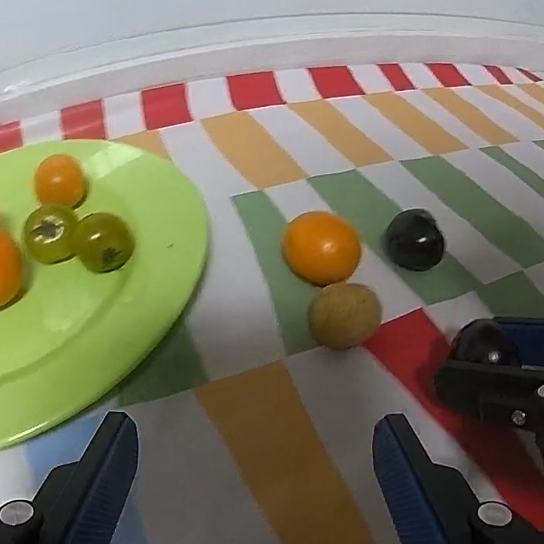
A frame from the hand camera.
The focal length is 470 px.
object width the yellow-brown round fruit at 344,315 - 2.9 cm
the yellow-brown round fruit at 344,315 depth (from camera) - 17.7 cm
